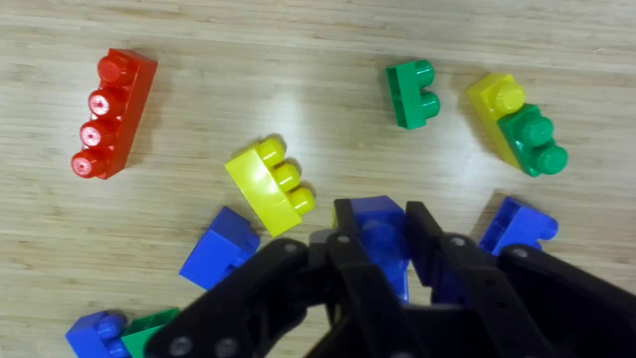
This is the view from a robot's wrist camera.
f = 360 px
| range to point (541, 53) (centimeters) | 37 |
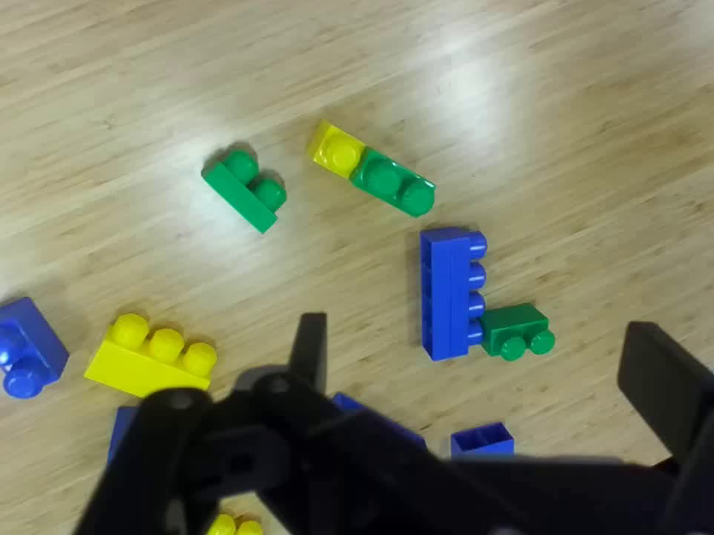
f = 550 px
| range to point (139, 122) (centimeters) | 42 |
